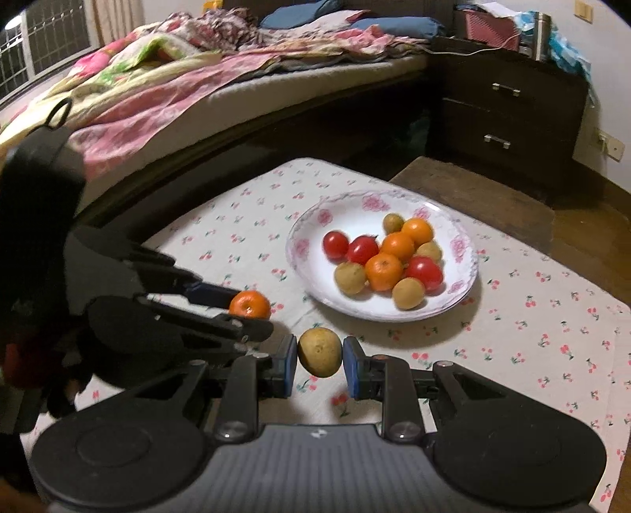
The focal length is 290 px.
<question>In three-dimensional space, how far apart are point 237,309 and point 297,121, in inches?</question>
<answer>Roughly 16.4 inches.</answer>
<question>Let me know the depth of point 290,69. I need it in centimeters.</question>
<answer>Close to 42.7 centimeters.</answer>
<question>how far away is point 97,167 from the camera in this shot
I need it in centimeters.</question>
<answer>Roughly 23.8 centimeters from the viewpoint.</answer>
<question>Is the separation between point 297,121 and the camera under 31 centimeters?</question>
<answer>No</answer>
